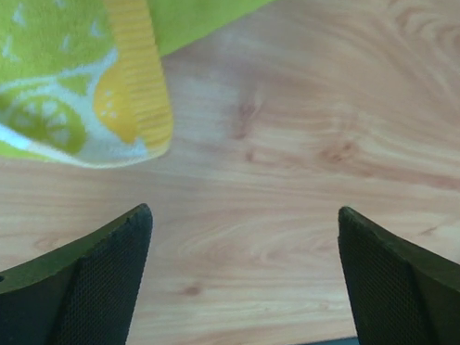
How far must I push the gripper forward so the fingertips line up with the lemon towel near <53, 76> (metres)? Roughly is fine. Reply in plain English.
Depth-wise, along the approach, the lemon towel near <53, 76> lies in front of the fingers by 0.05 m.
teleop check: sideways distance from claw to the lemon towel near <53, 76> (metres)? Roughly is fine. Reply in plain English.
The off-center distance of the lemon towel near <53, 76> from the gripper centerline is 0.08 m to the left.
